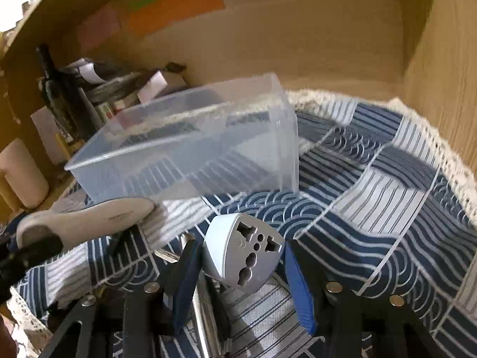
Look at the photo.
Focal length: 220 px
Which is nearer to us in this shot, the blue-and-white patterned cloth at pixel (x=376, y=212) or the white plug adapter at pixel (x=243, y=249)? The white plug adapter, I think.
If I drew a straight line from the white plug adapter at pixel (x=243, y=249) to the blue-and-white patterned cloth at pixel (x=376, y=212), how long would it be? approx 5.0 inches
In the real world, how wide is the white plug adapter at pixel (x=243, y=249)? It's about 1.7 inches across.
